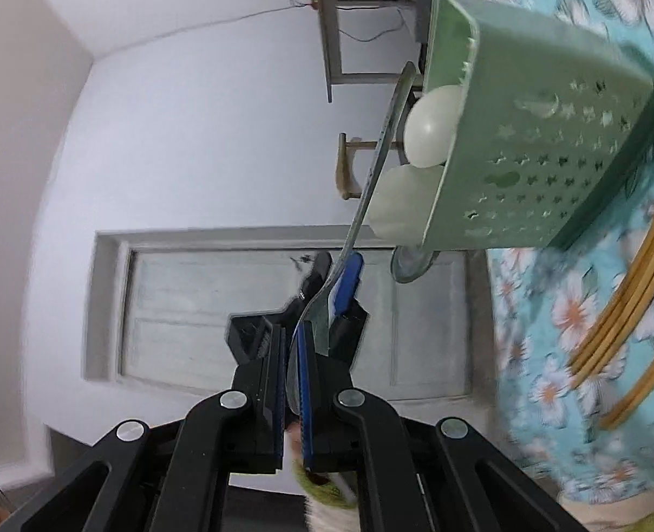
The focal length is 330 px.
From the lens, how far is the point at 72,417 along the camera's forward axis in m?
1.41

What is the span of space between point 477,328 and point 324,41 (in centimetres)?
143.0

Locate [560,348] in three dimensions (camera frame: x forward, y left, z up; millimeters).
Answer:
(237, -210, -74)

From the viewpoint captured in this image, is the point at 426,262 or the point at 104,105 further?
the point at 104,105

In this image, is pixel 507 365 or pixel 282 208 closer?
pixel 507 365

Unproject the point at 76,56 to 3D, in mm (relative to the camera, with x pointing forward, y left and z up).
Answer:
(1760, 2028, 1752)

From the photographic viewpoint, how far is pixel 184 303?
172.7 centimetres

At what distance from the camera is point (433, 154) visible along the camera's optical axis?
171 mm

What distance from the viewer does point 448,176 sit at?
174 mm

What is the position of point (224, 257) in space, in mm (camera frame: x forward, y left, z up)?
(1767, 561, 48)

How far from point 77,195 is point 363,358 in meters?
2.01

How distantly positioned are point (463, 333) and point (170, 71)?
2.46 metres

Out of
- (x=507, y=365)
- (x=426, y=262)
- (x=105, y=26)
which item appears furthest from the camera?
(x=105, y=26)

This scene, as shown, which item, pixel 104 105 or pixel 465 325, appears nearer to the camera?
pixel 465 325

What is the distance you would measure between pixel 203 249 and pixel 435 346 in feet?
4.48

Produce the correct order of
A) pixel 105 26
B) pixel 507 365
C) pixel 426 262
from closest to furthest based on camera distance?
pixel 426 262 → pixel 507 365 → pixel 105 26

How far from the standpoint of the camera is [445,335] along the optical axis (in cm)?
164.5

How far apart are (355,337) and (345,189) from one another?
3.953ft

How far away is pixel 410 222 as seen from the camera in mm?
226

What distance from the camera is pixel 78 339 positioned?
4.881ft

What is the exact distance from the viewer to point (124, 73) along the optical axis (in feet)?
6.16

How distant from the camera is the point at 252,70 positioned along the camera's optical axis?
1743mm

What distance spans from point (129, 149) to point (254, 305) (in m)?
1.24
